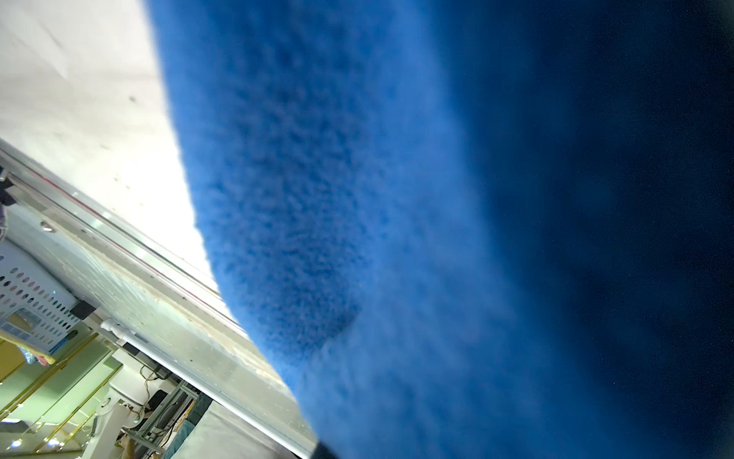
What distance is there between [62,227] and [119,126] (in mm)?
156

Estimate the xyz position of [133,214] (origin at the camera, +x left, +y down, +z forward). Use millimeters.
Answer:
(92, -5, 103)

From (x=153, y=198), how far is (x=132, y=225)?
0.039 metres

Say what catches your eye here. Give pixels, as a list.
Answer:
- cloth (397,199)

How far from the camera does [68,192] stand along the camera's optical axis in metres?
0.119

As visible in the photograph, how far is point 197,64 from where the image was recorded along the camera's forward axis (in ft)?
0.208

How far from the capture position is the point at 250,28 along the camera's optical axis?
2.41 inches

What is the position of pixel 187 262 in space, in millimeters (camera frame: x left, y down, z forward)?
(82, 15, 121)

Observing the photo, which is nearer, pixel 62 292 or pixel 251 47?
pixel 251 47

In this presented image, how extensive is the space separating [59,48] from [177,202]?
41 mm

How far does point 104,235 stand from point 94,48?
122 mm

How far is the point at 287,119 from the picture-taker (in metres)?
0.070

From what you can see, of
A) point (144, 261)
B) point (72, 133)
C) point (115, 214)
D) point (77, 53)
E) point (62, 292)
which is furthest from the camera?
point (62, 292)

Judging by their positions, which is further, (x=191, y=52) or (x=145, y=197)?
(x=145, y=197)

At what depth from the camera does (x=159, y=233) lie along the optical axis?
10.7 centimetres

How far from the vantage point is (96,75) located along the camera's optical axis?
62mm

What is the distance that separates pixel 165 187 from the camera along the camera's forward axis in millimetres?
81

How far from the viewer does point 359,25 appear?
2.37 inches
